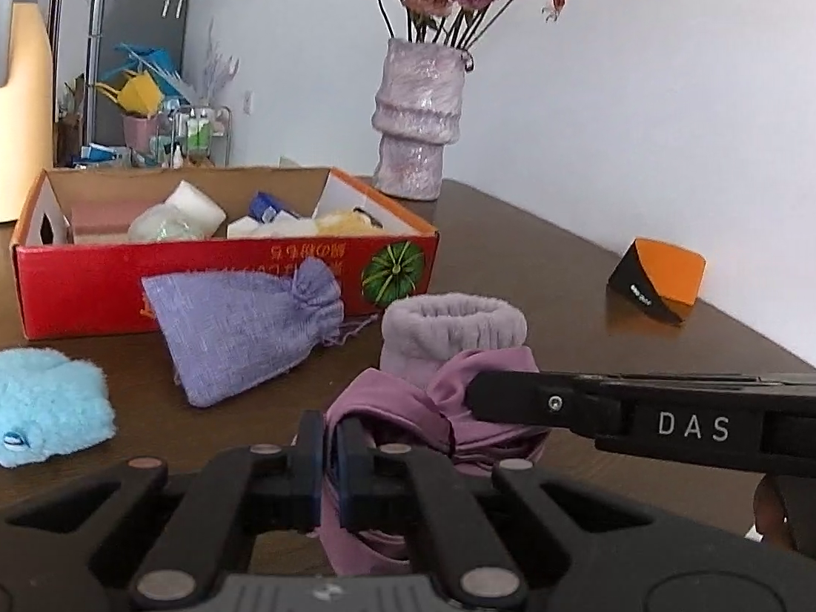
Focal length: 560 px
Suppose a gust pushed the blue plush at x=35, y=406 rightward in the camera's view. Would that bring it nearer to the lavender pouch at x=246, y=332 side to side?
yes
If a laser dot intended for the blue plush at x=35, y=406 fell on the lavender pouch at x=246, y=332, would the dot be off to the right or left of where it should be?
right
